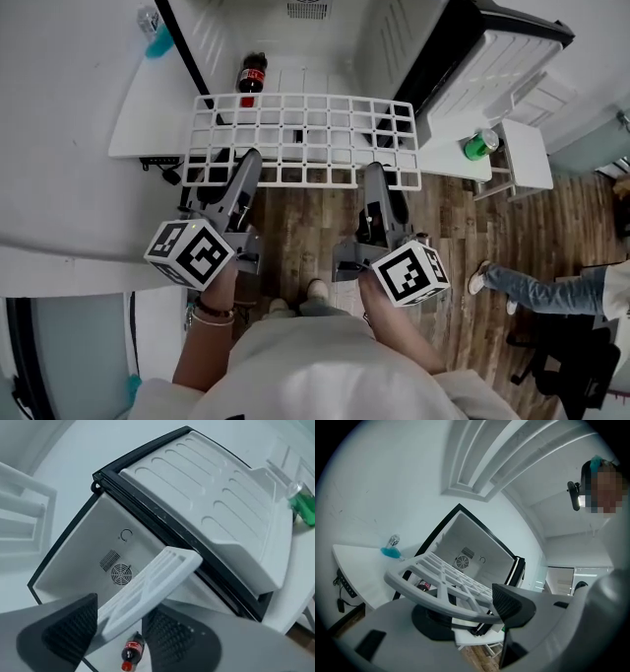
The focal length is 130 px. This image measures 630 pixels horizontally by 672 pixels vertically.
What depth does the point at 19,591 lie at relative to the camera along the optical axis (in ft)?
1.746

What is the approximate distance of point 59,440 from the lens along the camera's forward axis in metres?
0.878

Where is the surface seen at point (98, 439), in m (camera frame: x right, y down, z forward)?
(-0.432, -0.882, 0.820)

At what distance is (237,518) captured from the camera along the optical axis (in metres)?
0.297

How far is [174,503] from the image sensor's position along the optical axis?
0.263 metres

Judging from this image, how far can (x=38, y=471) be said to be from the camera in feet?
2.927

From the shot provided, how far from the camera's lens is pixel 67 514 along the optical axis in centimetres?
83.2

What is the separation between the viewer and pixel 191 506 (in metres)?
0.272

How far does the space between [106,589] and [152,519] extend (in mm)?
385

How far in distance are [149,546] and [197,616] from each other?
1.342 ft

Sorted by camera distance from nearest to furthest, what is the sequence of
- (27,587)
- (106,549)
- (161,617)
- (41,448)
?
(161,617), (106,549), (27,587), (41,448)

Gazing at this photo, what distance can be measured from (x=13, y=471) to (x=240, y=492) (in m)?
1.168

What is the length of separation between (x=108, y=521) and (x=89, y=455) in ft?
2.823

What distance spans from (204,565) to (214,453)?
0.359m

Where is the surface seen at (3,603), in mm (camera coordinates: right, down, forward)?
(-791, 354, 399)

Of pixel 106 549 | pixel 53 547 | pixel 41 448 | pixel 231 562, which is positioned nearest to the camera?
pixel 231 562

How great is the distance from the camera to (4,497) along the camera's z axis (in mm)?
485

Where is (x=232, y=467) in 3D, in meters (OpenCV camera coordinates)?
(0.238, -0.226, 0.362)

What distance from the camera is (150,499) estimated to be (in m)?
0.235

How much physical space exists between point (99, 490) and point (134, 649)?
0.472 metres

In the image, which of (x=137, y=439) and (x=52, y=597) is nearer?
(x=52, y=597)

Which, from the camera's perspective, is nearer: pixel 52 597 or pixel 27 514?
pixel 52 597

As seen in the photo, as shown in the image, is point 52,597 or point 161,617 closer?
point 161,617
